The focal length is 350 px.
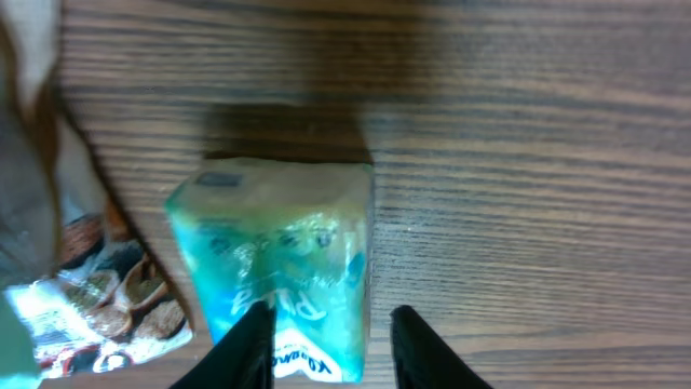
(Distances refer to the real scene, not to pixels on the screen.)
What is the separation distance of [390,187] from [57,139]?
93 millimetres

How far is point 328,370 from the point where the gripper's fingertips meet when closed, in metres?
0.021

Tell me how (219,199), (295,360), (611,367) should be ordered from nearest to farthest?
(219,199)
(295,360)
(611,367)

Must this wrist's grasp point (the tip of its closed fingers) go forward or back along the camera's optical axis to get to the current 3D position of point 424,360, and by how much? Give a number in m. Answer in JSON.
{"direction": "back", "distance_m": 0.031}

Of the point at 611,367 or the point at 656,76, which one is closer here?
the point at 656,76

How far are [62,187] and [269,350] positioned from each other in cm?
7.1

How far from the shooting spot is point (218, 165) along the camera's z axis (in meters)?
0.097

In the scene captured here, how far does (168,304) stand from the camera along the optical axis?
5.23 inches

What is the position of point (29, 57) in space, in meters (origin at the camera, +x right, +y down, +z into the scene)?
(-0.074, -0.032, 0.082)

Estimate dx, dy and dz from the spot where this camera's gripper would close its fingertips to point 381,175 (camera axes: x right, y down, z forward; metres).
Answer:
(0.012, -0.040, 0.009)

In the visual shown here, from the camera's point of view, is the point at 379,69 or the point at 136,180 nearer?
the point at 379,69

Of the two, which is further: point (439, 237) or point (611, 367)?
point (611, 367)

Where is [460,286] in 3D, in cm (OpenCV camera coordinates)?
(4.3, 3.4, 12.7)

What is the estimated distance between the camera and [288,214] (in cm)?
8.0

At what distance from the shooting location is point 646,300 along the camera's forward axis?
0.126 m

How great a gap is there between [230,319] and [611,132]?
115 millimetres

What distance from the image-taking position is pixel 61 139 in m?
0.095

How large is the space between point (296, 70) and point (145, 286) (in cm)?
9.3

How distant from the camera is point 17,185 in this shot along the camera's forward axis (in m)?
0.085

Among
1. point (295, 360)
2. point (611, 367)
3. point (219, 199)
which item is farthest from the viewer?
point (611, 367)

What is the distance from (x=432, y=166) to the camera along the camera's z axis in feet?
0.332

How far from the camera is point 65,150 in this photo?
95 mm

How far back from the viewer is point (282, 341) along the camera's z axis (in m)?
0.100

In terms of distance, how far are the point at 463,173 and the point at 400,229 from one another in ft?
0.089

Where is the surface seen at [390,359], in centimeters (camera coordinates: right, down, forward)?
(2.1, 7.4, 15.4)

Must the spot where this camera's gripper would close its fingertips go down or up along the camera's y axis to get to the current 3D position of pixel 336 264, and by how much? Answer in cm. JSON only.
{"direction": "up", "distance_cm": 1.8}

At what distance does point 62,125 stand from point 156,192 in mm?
30
